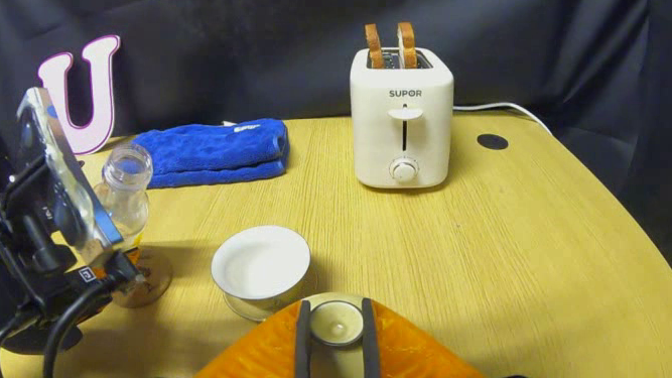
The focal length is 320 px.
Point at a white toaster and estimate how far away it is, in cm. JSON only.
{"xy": [402, 98], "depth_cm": 34.7}
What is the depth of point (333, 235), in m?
0.363
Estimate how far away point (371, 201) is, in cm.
41.4
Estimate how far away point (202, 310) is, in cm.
27.2
